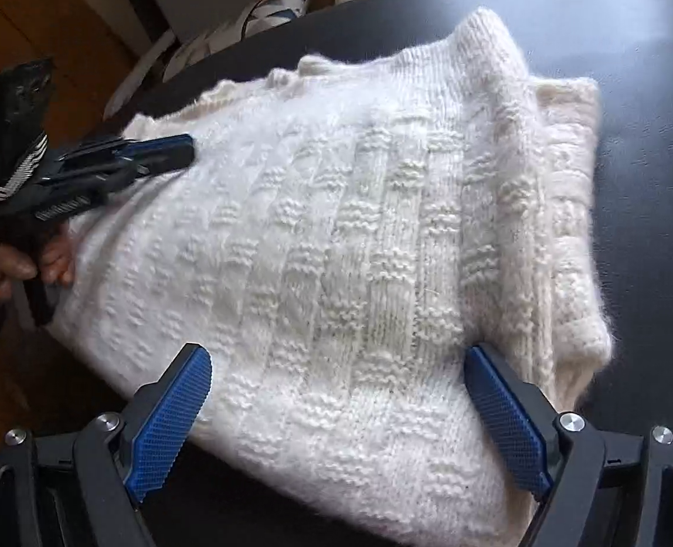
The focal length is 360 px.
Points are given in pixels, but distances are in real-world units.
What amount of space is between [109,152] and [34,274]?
0.348 ft

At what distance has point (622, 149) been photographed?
5.51 inches

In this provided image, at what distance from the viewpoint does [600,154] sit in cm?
14.5

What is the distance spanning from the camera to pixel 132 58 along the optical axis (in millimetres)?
1361

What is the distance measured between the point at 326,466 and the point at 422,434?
0.035 meters

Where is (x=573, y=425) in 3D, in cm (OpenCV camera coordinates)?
(5.7, 3.8, 6.8)

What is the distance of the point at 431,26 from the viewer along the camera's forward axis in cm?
25.7

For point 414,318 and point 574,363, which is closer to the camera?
point 574,363

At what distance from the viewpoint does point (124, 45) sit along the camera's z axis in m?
1.304

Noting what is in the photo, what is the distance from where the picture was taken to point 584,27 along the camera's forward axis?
182 millimetres

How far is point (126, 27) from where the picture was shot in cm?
122.0

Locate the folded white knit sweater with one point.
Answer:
(370, 234)

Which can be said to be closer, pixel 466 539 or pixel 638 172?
pixel 466 539

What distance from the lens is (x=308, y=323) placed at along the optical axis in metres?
0.139

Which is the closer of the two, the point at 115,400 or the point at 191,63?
the point at 115,400

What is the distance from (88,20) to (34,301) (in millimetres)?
1752

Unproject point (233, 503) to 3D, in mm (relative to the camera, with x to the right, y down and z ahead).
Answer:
(-53, 122, 157)

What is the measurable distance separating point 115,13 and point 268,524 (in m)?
1.938
